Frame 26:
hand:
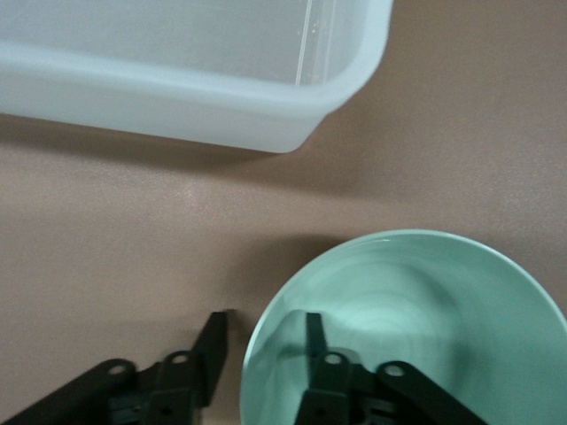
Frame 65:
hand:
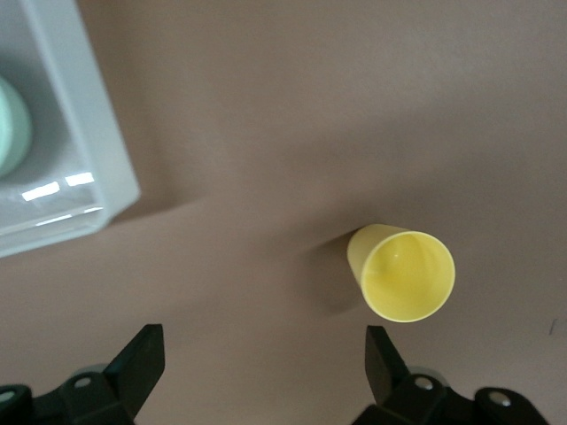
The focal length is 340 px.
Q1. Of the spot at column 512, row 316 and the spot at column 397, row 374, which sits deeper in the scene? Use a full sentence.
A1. Between the spot at column 397, row 374 and the spot at column 512, row 316, the one that lies farther from the camera is the spot at column 512, row 316.

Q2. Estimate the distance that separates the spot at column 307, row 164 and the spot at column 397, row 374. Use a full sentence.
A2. The direct distance between the spot at column 307, row 164 and the spot at column 397, row 374 works out to 0.242 metres.

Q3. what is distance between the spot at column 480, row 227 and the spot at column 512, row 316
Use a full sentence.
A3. Measured point to point, the spot at column 480, row 227 and the spot at column 512, row 316 are 0.114 metres apart.

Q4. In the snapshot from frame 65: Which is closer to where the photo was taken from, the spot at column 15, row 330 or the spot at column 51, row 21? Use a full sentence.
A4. Between the spot at column 15, row 330 and the spot at column 51, row 21, the one closer to the camera is the spot at column 51, row 21.

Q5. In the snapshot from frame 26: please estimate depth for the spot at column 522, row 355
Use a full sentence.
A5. From the lens, the spot at column 522, row 355 is about 0.134 metres away.

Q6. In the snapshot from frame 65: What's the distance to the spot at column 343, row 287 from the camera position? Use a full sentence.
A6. The depth of the spot at column 343, row 287 is 0.358 metres.

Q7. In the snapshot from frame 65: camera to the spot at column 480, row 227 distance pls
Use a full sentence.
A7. Looking through the camera, the spot at column 480, row 227 is about 0.360 metres away.

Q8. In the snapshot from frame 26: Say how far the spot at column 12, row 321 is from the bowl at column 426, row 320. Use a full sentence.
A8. Between the spot at column 12, row 321 and the bowl at column 426, row 320, the distance is 0.197 metres.

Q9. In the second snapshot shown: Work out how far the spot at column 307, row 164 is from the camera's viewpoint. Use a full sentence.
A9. Measured from the camera, the spot at column 307, row 164 is 0.332 metres away.

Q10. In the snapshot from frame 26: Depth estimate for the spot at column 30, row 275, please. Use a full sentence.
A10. Along the camera's viewing axis, the spot at column 30, row 275 is 0.163 metres out.

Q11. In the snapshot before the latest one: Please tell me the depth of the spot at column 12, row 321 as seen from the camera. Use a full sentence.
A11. The distance between the lens and the spot at column 12, row 321 is 0.163 metres.

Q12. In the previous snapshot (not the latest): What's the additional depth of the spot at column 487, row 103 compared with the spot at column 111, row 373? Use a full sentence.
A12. Along the viewing axis, the spot at column 487, row 103 lies beyond the spot at column 111, row 373 by 0.058 metres.

